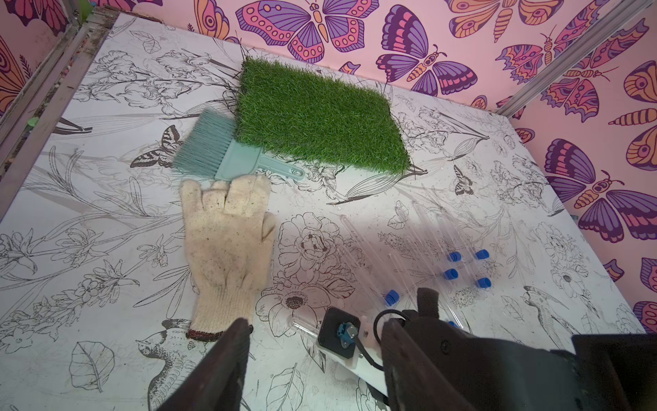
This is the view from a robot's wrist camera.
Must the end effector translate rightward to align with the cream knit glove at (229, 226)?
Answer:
No.
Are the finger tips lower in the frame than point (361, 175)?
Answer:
Yes.
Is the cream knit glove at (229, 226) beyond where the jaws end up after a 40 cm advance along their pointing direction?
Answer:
No.
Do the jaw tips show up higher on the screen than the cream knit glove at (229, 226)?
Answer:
No.
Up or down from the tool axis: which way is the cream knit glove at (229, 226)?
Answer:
Down.
